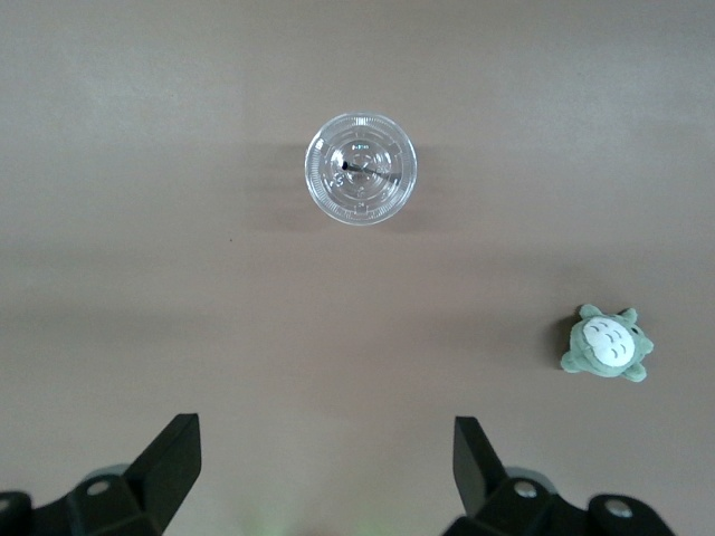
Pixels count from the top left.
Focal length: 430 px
Q: Camera distance of the spot at pixel (368, 185)? Measure in cm.
A: 39.2 centimetres
Q: Now find how far the spot at pixel (525, 359) is from the spot at pixel (675, 490). Measure in cm.
A: 33.2 centimetres
Q: Find the depth of the spot at pixel (675, 490). Measure in cm.
A: 64.6 centimetres
Q: The spot at pixel (94, 125) or the spot at pixel (525, 359), which one's closer?
A: the spot at pixel (94, 125)
Q: From the viewpoint of this shot, is the spot at pixel (445, 102) under 100 centimetres away? Answer yes or no.
A: yes
Q: Ranking the spot at pixel (664, 178) and the spot at pixel (434, 455) by distance from the camera, which comes out farther?
A: the spot at pixel (434, 455)
Q: If you measured straight from the spot at pixel (434, 455) to the spot at pixel (368, 185) with a ruler, what would you get? Measure in cm.
A: 42.6 centimetres
